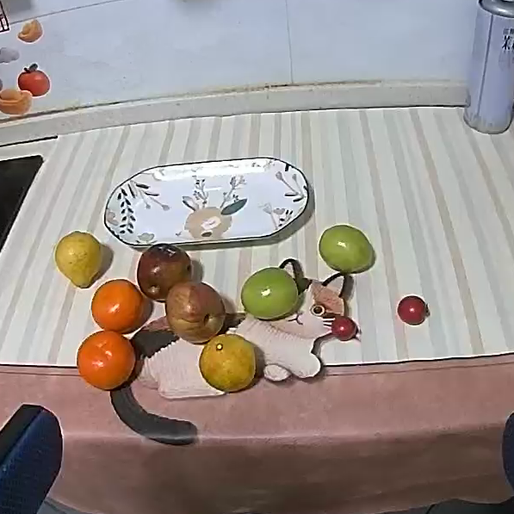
> Which of the oval patterned plate at (148, 198) or the yellow-green citrus would a compact lightbox less easily hold for photographing?
The oval patterned plate
> Would the centre of the photo get closer to the oval patterned plate at (148, 198) if the oval patterned plate at (148, 198) were nudged slightly rightward?
Yes
> If an outpainting tool extended the scene outward past the yellow-green citrus, away from the yellow pear, which border would grow, left or right?
Right
> In which direction, left or right, would the yellow pear travel across the frame if it were brought toward the middle?
Right
